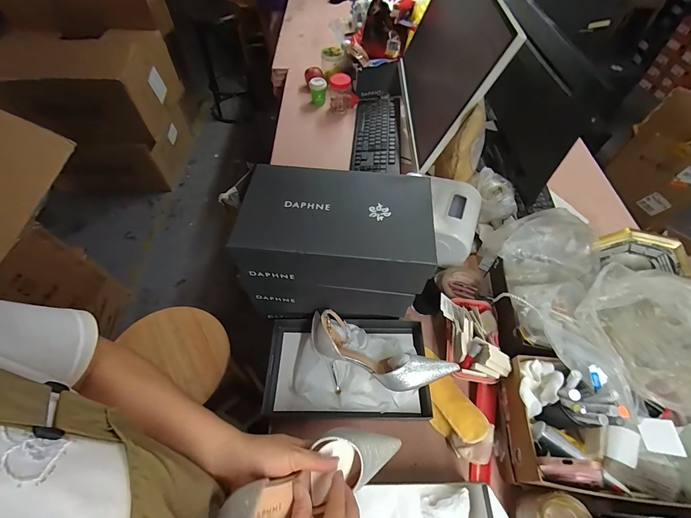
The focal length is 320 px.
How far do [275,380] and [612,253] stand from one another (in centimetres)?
70.6

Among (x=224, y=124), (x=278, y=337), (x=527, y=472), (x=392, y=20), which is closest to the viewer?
(x=527, y=472)

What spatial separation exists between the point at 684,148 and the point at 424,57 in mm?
1295

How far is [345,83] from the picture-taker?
1.065 m

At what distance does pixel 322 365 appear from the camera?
0.608 meters

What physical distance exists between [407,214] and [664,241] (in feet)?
1.607

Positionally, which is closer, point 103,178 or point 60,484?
point 60,484

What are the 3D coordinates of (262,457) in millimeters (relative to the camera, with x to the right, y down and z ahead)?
(-93, 220, 355)

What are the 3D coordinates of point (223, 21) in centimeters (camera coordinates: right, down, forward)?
(-63.0, -123.4, 165.9)

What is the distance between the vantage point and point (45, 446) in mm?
194

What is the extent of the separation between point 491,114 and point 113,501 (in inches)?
46.74

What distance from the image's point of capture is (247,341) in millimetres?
1392

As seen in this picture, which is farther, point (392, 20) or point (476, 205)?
point (392, 20)

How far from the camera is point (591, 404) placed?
491mm

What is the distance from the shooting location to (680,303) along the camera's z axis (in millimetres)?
525

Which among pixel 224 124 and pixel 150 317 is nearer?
pixel 150 317

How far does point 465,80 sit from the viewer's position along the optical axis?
1.082m

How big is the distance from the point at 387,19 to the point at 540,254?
1050 millimetres

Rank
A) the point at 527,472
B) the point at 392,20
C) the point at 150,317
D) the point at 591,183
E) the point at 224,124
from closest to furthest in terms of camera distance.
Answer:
1. the point at 527,472
2. the point at 150,317
3. the point at 591,183
4. the point at 392,20
5. the point at 224,124

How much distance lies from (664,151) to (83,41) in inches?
105.25

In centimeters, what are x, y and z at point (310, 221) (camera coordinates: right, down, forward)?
(-5.4, -5.7, 49.3)

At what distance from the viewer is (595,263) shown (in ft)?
2.089

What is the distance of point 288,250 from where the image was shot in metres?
0.455
